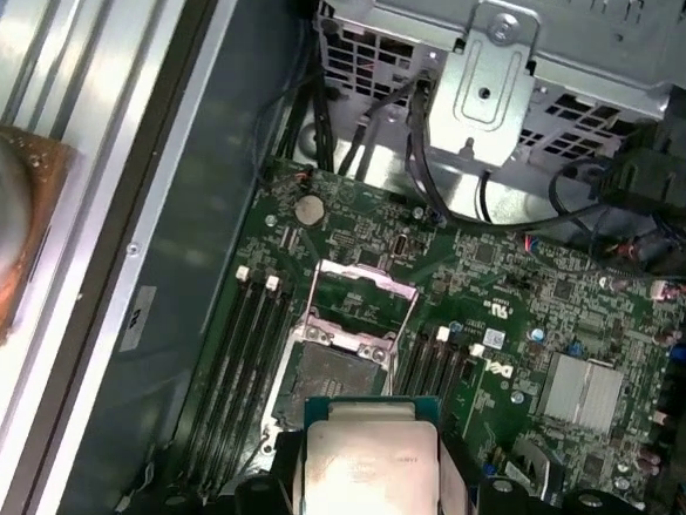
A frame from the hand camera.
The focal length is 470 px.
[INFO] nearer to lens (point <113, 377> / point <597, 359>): point <113, 377>
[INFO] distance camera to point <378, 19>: 24.9 centimeters
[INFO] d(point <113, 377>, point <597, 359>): 29.2 centimeters
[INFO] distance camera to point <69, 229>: 34.3 centimeters
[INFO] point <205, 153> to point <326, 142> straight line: 13.1 centimeters
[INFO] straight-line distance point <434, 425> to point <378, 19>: 20.7 centimeters
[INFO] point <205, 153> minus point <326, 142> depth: -11.5 centimeters
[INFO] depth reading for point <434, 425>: 15.1 centimeters
